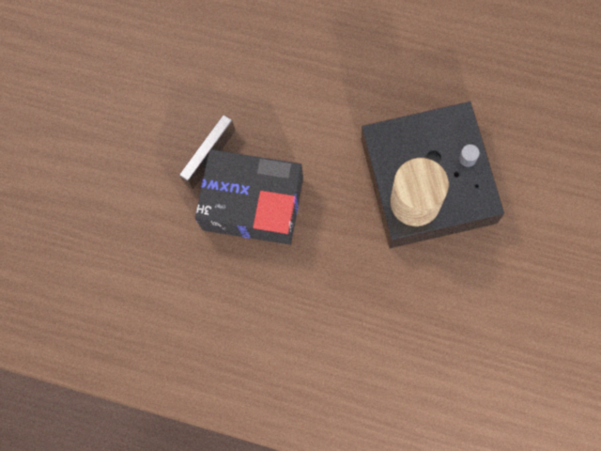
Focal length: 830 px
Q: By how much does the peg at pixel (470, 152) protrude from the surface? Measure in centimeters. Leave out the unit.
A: 1.7
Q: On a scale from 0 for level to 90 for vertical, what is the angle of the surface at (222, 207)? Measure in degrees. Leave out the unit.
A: 0
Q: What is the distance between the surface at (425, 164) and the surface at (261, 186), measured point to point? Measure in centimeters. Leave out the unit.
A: 15.4
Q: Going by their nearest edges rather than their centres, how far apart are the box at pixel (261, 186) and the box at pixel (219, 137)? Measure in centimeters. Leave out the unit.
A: 0.5
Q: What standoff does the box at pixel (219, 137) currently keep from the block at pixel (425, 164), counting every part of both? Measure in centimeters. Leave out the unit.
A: 12.5
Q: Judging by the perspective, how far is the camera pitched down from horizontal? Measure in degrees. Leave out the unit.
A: 75
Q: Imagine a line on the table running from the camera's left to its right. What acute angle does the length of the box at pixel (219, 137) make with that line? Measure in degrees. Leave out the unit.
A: 56
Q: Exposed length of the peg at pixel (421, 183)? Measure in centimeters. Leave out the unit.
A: 5.6
